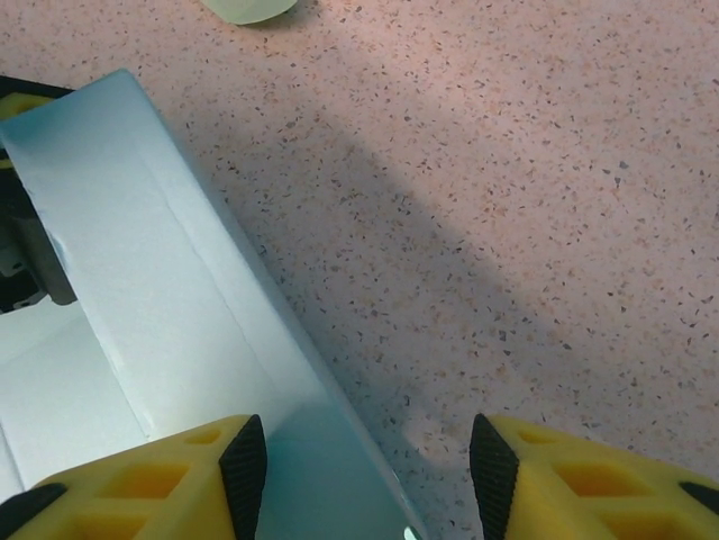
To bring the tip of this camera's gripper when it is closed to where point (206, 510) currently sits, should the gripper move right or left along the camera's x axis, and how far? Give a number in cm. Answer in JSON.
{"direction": "left", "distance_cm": 2.3}

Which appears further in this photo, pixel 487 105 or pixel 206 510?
pixel 487 105

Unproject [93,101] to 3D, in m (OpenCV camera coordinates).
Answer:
(-0.078, -0.051, 0.128)

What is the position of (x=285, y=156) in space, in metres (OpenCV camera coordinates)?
(-0.040, -0.062, 0.233)

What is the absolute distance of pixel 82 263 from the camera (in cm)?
11.4

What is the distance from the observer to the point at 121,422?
0.201 m

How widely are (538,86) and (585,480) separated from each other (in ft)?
0.711

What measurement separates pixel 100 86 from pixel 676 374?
0.795ft

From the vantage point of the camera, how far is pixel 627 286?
7.85 inches

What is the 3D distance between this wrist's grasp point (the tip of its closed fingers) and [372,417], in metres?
0.105

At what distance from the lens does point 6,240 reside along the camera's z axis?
12.6 cm

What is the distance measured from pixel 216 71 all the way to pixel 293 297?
0.144 metres

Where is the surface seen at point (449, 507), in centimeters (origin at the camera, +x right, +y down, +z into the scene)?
(3.7, 9.7, 18.1)

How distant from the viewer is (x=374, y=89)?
0.786ft

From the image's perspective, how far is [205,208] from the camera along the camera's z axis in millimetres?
115

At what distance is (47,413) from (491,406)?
0.205 meters

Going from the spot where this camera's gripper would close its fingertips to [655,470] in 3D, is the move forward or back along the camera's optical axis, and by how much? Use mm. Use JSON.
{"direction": "back", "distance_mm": 28}

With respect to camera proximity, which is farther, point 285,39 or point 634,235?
point 285,39

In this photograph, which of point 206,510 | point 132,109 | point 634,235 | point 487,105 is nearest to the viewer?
point 206,510

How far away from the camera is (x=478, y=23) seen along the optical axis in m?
0.245

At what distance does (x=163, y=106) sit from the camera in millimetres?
249

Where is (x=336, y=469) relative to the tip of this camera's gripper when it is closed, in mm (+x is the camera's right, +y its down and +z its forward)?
(-7, 8, 3)

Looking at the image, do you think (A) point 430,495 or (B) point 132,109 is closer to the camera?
(B) point 132,109

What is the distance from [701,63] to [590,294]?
0.141 m

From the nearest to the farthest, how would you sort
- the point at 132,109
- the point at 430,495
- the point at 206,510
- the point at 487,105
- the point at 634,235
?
the point at 206,510
the point at 132,109
the point at 430,495
the point at 634,235
the point at 487,105

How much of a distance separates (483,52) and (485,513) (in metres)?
0.233

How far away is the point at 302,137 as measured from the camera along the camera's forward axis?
0.771 ft
